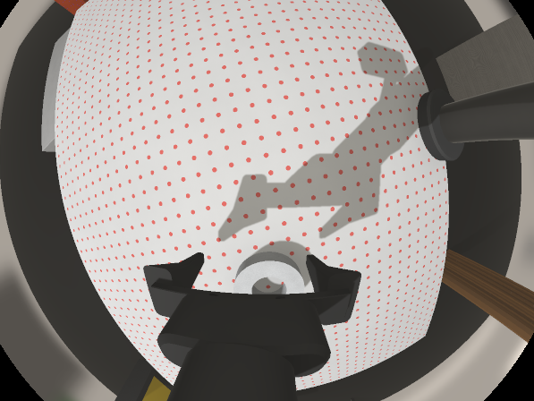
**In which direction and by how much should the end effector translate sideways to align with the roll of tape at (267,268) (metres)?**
right 0.010 metres

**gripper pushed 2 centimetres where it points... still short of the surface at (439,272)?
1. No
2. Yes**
2. Yes

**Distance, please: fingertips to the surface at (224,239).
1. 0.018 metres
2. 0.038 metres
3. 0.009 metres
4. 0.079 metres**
2. 0.038 metres

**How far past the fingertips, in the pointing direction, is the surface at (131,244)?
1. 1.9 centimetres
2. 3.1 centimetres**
1. 1.9 centimetres

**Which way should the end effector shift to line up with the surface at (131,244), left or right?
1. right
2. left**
2. left

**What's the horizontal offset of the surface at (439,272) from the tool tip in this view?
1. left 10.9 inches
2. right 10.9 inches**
2. right 10.9 inches

